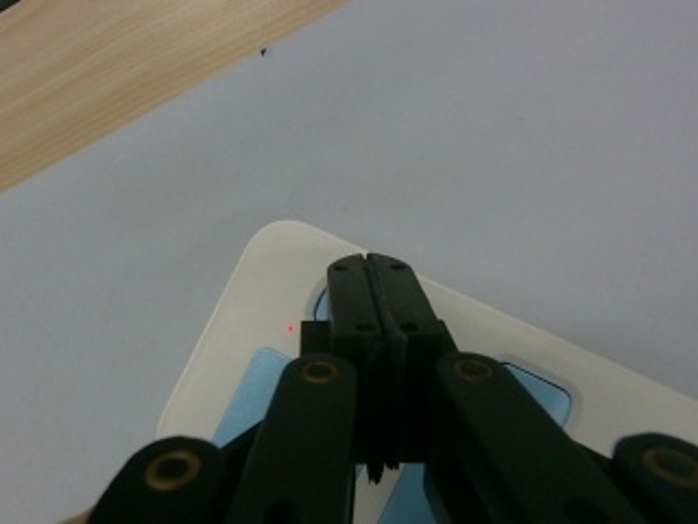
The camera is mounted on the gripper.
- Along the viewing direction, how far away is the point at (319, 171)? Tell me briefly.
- I'd say 15.0 cm.
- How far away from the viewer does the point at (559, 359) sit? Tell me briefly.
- I'd say 10.4 cm.
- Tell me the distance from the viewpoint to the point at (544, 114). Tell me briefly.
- The depth is 14.4 cm.
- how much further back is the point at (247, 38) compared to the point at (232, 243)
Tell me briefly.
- 3.7 cm behind.
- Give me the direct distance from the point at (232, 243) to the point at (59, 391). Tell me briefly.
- About 7.4 cm, straight-line.
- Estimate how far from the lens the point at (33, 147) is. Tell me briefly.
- It's 19.1 cm away.
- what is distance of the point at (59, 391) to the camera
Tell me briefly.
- Around 14.8 cm.
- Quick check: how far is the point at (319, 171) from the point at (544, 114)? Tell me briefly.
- Around 7.0 cm, point to point.
